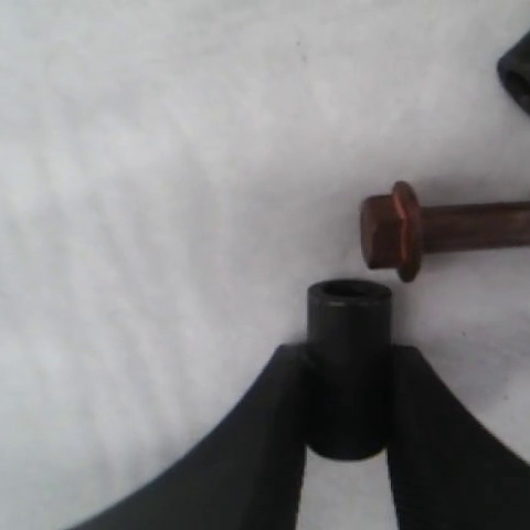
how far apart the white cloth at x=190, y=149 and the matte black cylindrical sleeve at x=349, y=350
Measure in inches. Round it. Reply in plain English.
Taking depth into account, the white cloth at x=190, y=149 and the matte black cylindrical sleeve at x=349, y=350 are 2 in apart.
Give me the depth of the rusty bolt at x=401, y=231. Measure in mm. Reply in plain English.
The rusty bolt at x=401, y=231 sits 95 mm from the camera.
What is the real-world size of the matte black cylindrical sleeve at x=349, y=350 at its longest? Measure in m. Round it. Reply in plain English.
Measured end to end, the matte black cylindrical sleeve at x=349, y=350 is approximately 0.03 m.
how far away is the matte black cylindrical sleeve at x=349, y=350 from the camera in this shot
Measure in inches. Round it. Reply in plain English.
The estimated depth of the matte black cylindrical sleeve at x=349, y=350 from the camera is 4 in.
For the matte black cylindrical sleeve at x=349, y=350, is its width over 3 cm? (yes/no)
no
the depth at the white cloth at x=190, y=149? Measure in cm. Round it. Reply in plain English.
Looking through the camera, the white cloth at x=190, y=149 is about 11 cm away.
